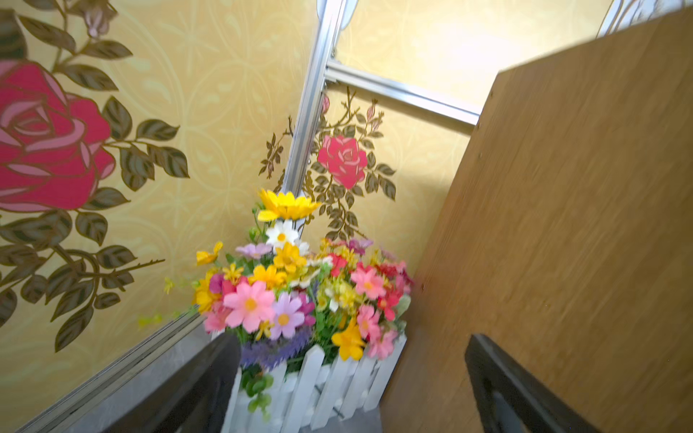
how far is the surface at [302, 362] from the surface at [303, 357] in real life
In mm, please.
4mm
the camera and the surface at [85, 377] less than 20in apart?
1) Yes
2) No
1)
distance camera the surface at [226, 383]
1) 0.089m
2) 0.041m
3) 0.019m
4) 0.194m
1)
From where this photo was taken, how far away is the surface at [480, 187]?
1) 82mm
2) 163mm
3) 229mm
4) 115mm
3)
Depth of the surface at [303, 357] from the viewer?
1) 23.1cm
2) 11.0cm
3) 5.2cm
1)
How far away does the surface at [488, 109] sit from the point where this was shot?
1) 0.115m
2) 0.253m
2)
